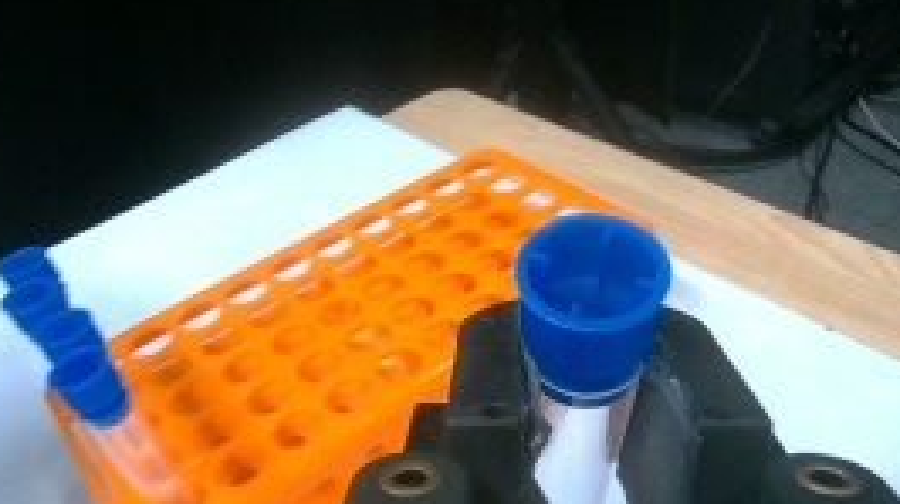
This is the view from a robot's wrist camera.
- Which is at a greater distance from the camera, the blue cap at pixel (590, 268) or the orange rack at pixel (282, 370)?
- The orange rack, I'd say.
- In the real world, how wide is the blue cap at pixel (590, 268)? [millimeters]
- Probably around 12mm.
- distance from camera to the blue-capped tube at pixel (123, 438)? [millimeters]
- 213mm.
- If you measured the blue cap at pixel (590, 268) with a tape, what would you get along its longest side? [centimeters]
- 2cm end to end.
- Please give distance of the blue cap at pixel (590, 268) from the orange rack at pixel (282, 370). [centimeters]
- About 23cm apart.
